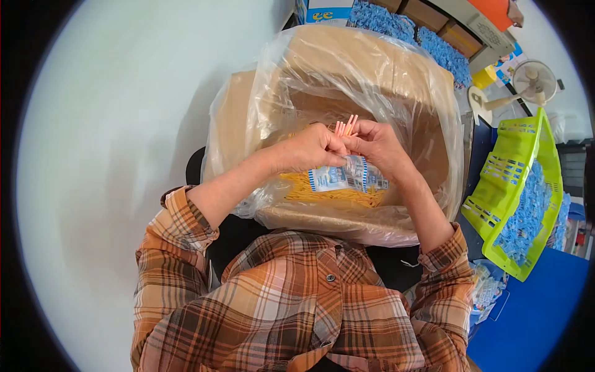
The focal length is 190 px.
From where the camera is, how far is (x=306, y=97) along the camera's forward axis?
14.70 inches

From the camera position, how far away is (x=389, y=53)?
0.28 m

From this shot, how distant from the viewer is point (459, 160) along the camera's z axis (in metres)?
0.29

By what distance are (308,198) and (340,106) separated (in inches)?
10.24

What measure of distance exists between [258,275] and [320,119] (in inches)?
15.91

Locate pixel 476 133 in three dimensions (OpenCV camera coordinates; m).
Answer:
(0.449, -0.147, 0.351)

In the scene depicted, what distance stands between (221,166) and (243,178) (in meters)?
0.09

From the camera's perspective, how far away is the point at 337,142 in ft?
0.92

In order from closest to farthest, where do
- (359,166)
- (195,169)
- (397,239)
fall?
1. (359,166)
2. (397,239)
3. (195,169)

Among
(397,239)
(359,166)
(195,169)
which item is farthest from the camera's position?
(195,169)

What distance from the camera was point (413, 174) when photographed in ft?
0.83

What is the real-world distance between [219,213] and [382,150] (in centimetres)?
24.9

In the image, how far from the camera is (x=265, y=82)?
0.28m

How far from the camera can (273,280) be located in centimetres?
21.5

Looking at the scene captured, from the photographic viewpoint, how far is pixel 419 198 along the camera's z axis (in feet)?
0.82

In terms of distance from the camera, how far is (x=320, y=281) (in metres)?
0.24

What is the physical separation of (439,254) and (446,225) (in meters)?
0.05

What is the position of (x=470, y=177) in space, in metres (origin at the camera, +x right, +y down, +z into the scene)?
(0.412, -0.027, 0.361)

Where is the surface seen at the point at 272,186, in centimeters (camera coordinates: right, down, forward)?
(-6.5, -0.2, 33.5)

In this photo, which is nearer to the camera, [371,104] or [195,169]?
[371,104]

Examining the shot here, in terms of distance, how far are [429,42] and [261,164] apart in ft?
4.34
